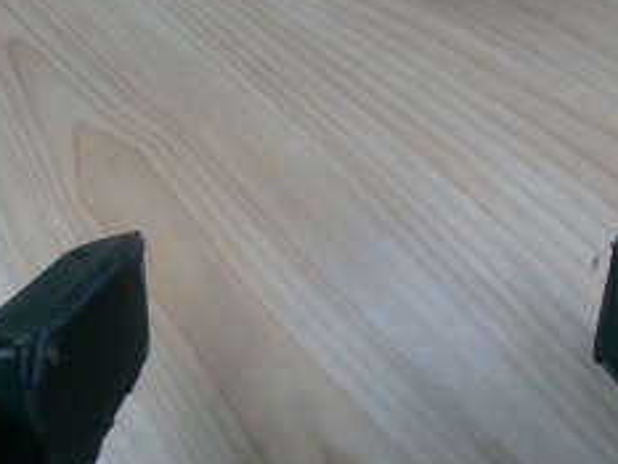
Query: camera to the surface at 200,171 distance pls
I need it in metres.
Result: 0.171
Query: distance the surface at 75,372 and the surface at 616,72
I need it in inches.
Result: 7.5
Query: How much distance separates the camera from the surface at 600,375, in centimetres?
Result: 12.9
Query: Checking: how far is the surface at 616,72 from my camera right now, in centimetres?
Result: 19.1
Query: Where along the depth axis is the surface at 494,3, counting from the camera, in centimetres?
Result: 21.6
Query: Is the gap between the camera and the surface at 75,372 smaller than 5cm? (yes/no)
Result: no
